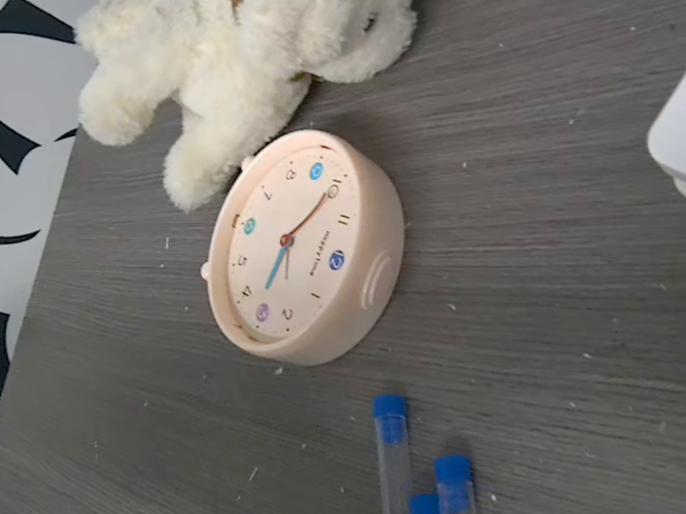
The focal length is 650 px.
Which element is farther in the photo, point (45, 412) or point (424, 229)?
point (45, 412)

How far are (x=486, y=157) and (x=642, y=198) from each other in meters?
0.078

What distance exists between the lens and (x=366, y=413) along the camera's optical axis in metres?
0.331

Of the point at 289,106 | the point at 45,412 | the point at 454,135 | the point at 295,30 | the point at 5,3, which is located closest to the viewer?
the point at 295,30

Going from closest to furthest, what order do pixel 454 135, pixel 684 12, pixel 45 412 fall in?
pixel 684 12 → pixel 454 135 → pixel 45 412

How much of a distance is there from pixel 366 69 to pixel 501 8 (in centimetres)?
7.8

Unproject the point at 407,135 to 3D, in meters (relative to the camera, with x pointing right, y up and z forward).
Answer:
(0.035, 0.064, 0.363)

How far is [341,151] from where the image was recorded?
1.123 feet

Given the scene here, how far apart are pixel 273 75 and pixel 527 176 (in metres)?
0.140

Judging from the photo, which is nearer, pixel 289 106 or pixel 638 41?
pixel 638 41

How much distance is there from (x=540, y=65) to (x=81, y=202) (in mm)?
487

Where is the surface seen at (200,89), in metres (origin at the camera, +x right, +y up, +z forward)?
(-0.089, 0.096, 0.389)

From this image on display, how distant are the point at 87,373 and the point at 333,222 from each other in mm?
306

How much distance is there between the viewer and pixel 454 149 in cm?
33.9

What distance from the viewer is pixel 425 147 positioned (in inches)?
13.85

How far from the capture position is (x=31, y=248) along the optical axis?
70.5 cm

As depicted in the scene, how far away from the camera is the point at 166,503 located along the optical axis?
1.362ft

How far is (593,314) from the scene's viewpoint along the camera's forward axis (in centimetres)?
27.2

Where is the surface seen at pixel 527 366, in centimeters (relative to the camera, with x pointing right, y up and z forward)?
(7.9, -4.4, 28.5)

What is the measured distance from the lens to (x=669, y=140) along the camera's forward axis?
0.214 meters

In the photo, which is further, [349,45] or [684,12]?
[349,45]

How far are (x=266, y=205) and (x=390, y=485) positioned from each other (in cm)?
16.4

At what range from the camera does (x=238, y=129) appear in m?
0.402
